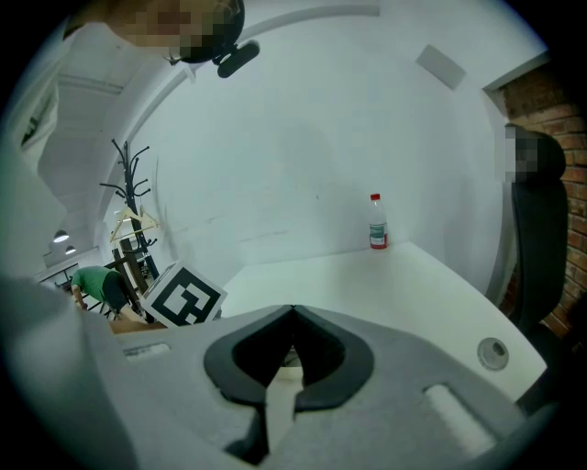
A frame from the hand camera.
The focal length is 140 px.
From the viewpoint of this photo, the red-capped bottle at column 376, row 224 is 0.437 metres away.
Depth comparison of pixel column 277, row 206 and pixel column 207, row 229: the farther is pixel column 207, row 229.
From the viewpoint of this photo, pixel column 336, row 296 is 0.346 metres away.
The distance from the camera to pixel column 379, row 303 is 0.274 metres.
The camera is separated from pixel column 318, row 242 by 0.608 metres.
